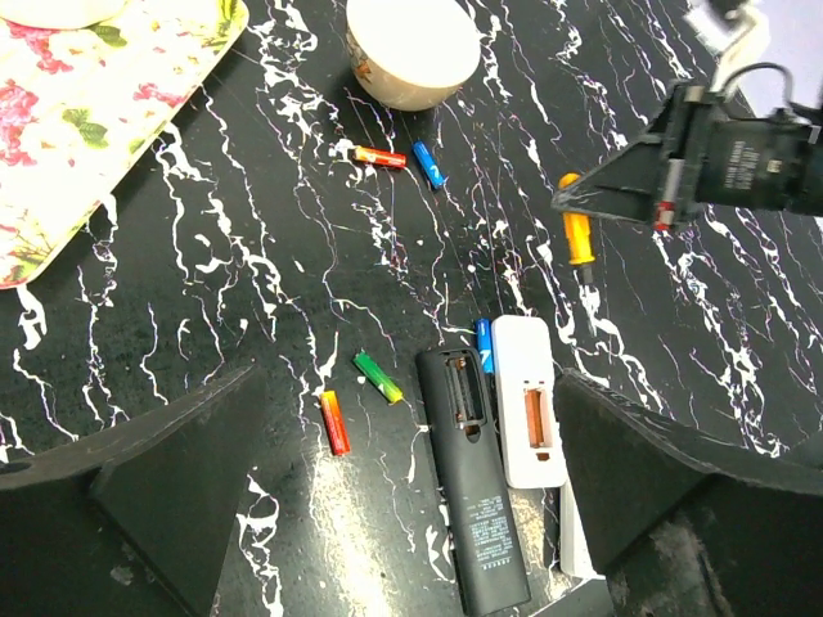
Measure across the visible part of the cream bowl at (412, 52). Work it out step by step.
Physical size ≈ 10.8 cm
Opposite edges: (351, 55), (479, 55)
Size in pixels = 479 - 351 = 128 px
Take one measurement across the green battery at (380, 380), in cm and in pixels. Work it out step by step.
Physical size ≈ 4.6 cm
Opposite edges: (356, 354), (400, 401)
Size in pixels = sqrt((400 - 356)^2 + (401 - 354)^2) = 64 px
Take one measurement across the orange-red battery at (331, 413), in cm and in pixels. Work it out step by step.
Physical size ≈ 4.4 cm
Opposite edges: (325, 390), (342, 455)
Size in pixels = sqrt((342 - 325)^2 + (455 - 390)^2) = 67 px
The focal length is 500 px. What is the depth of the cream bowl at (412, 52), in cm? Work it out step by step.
Depth = focal length * physical size / size in pixels = 500 * 10.8 / 128 = 42.2 cm
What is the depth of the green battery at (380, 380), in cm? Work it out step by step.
Depth = focal length * physical size / size in pixels = 500 * 4.6 / 64 = 35.9 cm
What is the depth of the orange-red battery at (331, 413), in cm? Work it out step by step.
Depth = focal length * physical size / size in pixels = 500 * 4.4 / 67 = 32.8 cm
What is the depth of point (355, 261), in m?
0.39
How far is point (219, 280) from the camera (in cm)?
34.8
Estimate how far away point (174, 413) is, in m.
0.10
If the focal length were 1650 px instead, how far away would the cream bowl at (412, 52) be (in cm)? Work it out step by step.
Depth = focal length * physical size / size in pixels = 1650 * 10.8 / 128 = 139.2 cm
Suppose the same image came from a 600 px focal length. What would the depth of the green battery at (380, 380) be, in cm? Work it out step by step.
Depth = focal length * physical size / size in pixels = 600 * 4.6 / 64 = 43.1 cm
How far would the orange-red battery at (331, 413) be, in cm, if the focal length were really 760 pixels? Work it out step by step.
Depth = focal length * physical size / size in pixels = 760 * 4.4 / 67 = 49.9 cm
